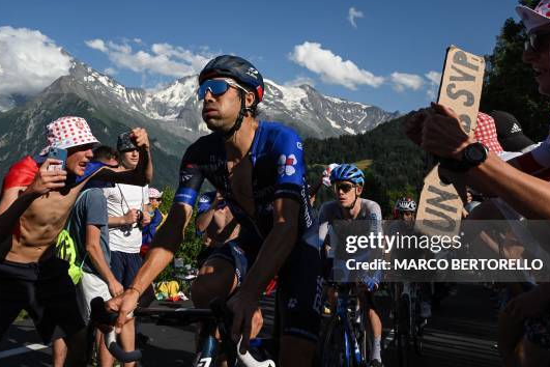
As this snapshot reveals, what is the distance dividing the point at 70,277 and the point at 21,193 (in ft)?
4.75

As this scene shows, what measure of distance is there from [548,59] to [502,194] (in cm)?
68

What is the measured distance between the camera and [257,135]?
327 centimetres

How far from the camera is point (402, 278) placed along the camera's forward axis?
244 inches

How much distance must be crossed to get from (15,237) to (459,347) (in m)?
6.82

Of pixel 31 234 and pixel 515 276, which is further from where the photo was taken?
pixel 31 234

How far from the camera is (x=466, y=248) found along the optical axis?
137 inches

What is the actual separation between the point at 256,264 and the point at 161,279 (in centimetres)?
1671

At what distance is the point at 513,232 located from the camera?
3.21 meters

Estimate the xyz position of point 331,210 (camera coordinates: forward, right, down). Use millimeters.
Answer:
(6285, 623, 300)

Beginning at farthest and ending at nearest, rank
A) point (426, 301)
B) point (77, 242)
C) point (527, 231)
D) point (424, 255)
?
point (426, 301), point (77, 242), point (424, 255), point (527, 231)

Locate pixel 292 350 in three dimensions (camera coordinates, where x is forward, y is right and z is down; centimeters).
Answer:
(296, 9, 86)

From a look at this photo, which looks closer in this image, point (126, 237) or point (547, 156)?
point (547, 156)

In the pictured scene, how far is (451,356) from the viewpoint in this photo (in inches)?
322

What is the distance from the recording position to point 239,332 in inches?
79.9

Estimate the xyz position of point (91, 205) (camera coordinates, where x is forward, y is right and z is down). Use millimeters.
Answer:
(5760, -1837, 223)

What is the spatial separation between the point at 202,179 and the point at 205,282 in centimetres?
60

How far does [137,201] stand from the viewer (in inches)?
267

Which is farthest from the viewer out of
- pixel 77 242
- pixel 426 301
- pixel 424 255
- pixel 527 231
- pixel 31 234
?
pixel 426 301

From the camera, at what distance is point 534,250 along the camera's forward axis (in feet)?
7.34

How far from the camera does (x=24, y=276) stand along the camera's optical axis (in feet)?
14.6

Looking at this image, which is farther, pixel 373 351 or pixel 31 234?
pixel 373 351

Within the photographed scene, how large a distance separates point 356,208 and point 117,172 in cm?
257
